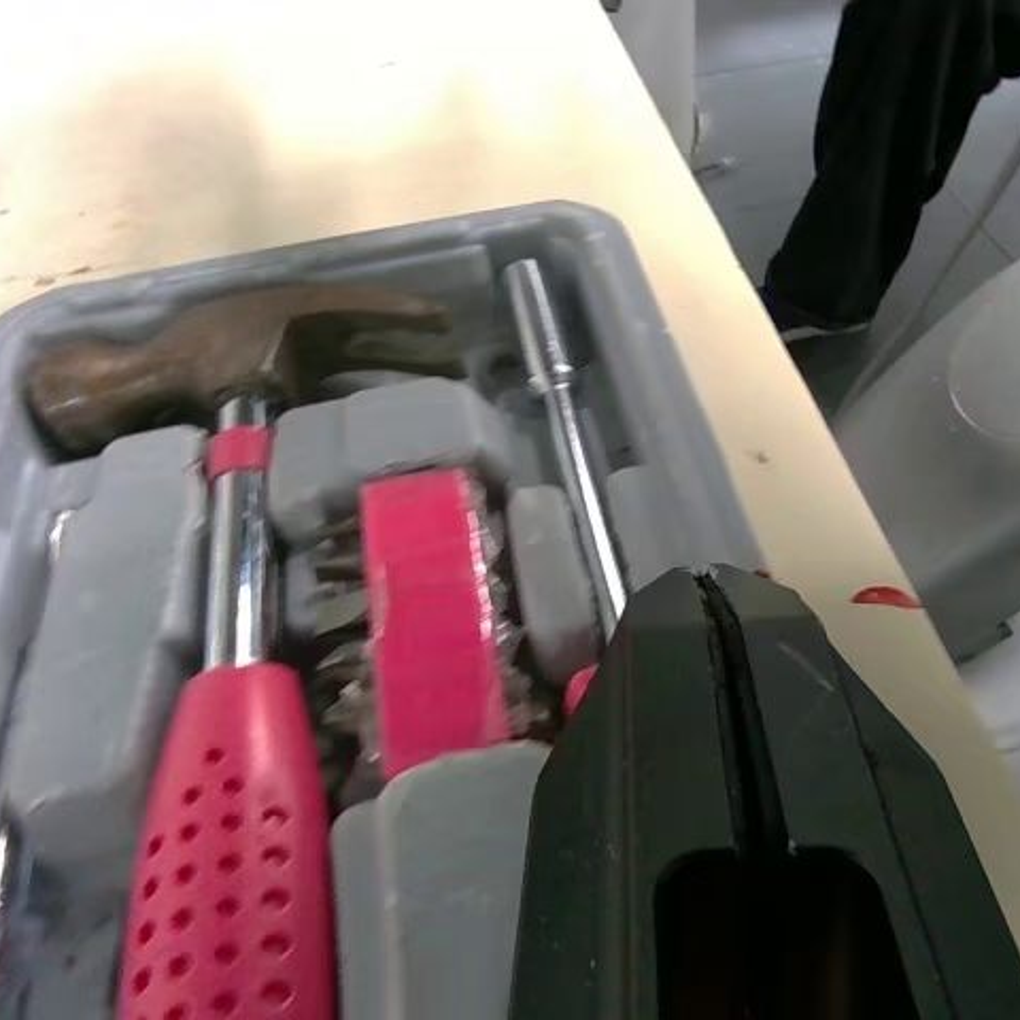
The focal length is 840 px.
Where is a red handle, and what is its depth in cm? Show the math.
Location: (228, 929)
Edges: (143, 841), (326, 841)
Apparent size = 326 - 143 = 183 px
Actual size ≈ 2.0 cm
Distance = focal length * actual size / apparent size = 840 * 2.0 / 183 = 9.2 cm
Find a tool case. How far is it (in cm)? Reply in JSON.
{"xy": [73, 564], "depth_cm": 11.7}
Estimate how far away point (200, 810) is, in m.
0.091
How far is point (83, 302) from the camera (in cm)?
14.5
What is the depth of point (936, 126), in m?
0.816
